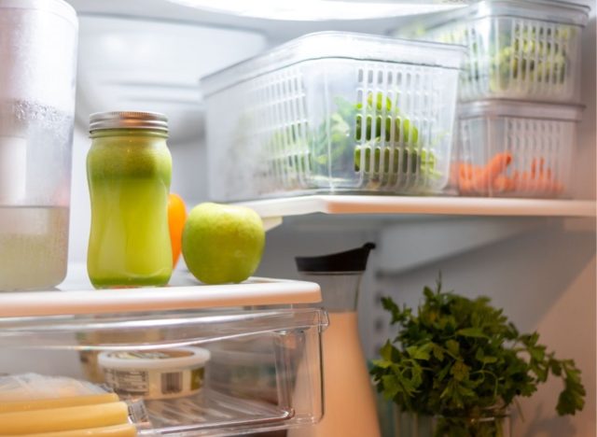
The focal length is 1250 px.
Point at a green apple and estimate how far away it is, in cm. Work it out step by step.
Position in the image: (223, 243)
Edge pixels: (183, 247), (264, 237)
Span in the image = sqrt((264 - 183)^2 + (247 - 237)^2) = 82 px
Real span: about 7.7 cm
Distance = focal length * real span / span in the image = 1250 * 7.7 / 82 = 117.4 cm
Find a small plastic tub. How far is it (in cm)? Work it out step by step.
Position in the image: (516, 148)
Edge pixels: (457, 155), (576, 142)
Span in the image = sqrt((576 - 457)^2 + (155 - 142)^2) = 120 px
Real span: about 12.7 cm
Distance = focal length * real span / span in the image = 1250 * 12.7 / 120 = 132.3 cm
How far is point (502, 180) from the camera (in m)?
1.311
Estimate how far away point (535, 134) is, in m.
1.339
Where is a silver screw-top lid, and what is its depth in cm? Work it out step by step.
Position in the image: (128, 120)
Edge pixels: (90, 120), (167, 120)
Span in the image = 167 - 90 = 77 px
Real span: about 7.0 cm
Distance = focal length * real span / span in the image = 1250 * 7.0 / 77 = 113.6 cm
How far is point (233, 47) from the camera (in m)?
1.447
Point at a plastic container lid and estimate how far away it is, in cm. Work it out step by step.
Position in the image: (337, 50)
Edge pixels: (201, 80), (462, 47)
Span in the image = sqrt((462 - 201)^2 + (80 - 47)^2) = 263 px
Real span: about 26.4 cm
Distance = focal length * real span / span in the image = 1250 * 26.4 / 263 = 125.5 cm
